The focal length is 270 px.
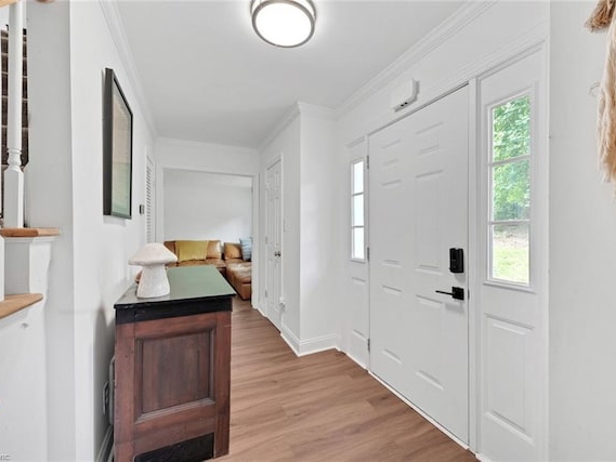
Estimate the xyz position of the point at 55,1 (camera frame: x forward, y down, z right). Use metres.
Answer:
(1.02, -0.83, -0.90)

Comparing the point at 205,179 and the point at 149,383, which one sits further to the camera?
the point at 205,179

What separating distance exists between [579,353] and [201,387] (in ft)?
5.13

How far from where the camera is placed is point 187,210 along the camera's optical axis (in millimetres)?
6565

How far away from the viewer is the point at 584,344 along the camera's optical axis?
780 mm

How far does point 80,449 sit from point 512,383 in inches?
72.6

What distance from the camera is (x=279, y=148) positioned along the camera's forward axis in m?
3.20

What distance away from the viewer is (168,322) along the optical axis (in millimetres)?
1344

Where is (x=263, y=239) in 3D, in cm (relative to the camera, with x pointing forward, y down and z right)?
(398, 13, -63)

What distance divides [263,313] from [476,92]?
11.4 ft

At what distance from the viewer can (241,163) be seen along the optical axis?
158 inches

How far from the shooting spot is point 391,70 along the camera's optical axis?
193 centimetres

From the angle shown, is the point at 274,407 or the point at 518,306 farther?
the point at 274,407

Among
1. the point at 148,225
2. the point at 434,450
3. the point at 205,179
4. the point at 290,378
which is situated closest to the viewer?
the point at 434,450

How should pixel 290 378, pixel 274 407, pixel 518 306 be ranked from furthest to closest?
pixel 290 378 → pixel 274 407 → pixel 518 306

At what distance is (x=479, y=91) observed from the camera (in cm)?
139

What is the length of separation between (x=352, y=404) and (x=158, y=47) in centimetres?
268

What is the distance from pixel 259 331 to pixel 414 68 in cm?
298

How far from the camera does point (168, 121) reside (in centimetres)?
308

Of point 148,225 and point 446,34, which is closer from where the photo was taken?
point 446,34

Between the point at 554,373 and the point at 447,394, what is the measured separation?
2.86ft

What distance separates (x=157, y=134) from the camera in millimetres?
3499

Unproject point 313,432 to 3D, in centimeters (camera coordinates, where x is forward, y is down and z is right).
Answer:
(162, 120, 4)
